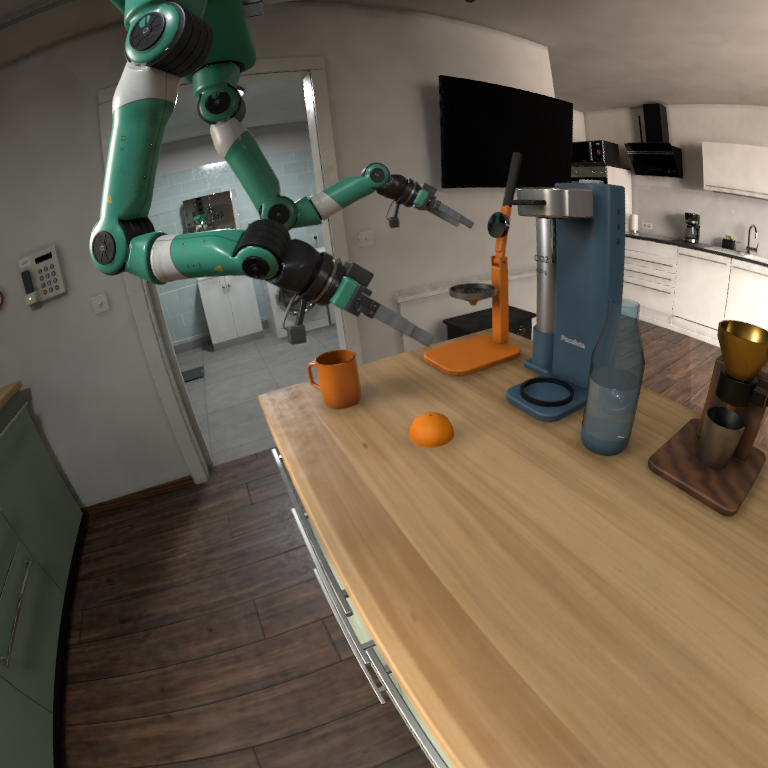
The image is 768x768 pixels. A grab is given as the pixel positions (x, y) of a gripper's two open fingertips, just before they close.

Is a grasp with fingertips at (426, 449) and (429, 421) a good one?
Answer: Yes

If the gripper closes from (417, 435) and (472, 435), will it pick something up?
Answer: No

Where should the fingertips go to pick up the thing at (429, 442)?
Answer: [[404, 431], [457, 435]]

